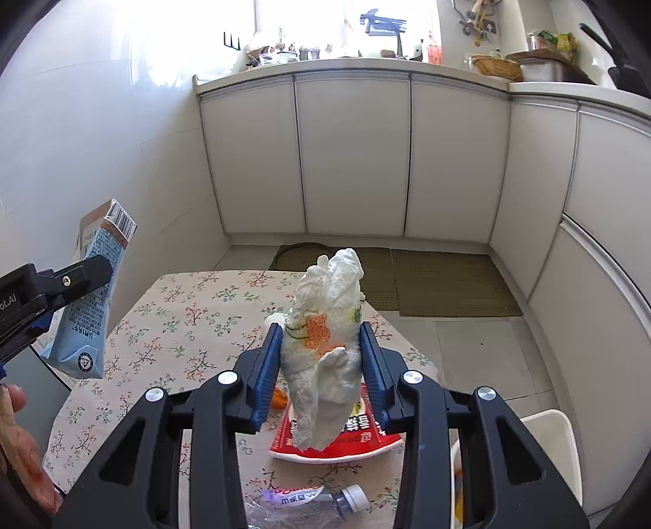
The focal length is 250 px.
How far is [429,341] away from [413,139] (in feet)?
2.172

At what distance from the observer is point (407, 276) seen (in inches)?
35.24

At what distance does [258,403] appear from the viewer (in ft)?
0.228

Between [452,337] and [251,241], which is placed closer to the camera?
[452,337]

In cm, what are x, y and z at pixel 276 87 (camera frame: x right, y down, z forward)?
(-15.4, -63.7, 70.1)

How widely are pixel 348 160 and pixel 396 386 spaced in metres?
0.871

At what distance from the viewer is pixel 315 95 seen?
2.319ft

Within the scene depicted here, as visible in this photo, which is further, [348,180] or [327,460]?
[348,180]

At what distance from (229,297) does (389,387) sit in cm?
42.3

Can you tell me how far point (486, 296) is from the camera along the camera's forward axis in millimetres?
770

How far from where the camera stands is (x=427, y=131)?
71.4 cm

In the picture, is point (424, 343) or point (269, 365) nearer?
point (269, 365)

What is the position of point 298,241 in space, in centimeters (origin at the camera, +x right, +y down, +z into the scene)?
(-9.7, -12.2, 109.0)

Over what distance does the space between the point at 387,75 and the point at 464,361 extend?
3.000ft

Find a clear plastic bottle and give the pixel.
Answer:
(326, 503)

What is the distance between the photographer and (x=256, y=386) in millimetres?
75

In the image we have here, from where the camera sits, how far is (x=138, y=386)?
0.957 ft

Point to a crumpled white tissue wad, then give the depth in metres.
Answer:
(326,338), 0.110 metres

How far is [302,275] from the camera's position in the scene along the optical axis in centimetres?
50.2
